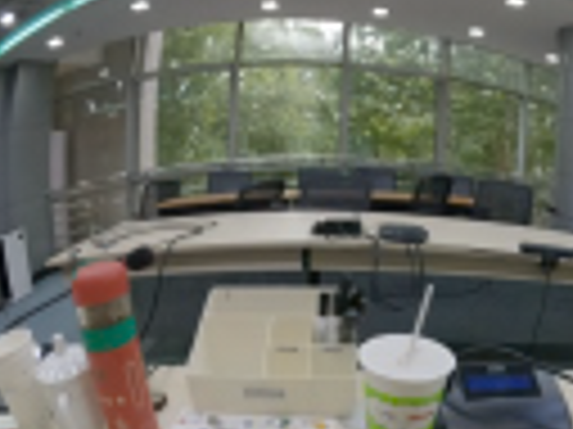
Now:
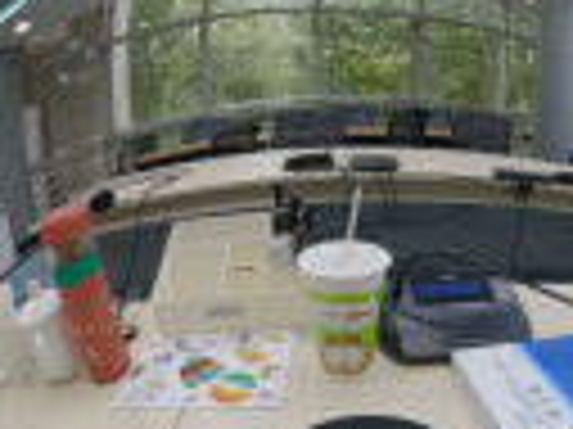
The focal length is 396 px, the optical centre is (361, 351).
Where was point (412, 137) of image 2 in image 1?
[435, 204]
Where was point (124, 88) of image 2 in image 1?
[151, 127]
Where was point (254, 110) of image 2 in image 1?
[277, 165]
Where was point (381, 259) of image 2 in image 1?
[445, 361]
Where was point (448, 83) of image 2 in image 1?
[468, 147]
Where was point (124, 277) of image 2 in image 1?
[141, 326]
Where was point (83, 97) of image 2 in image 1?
[110, 129]
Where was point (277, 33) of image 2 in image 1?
[303, 87]
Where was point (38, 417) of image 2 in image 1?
out of view
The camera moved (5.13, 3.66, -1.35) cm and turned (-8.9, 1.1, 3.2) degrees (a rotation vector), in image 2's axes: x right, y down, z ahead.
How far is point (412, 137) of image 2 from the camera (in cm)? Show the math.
In image 1: (435, 204)
Lens distortion: too large to triangulate
Depth by eye ≈ 258.4 cm
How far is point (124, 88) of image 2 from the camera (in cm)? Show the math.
In image 1: (151, 127)
Lens distortion: too large to triangulate
Depth by eye ≈ 352.5 cm
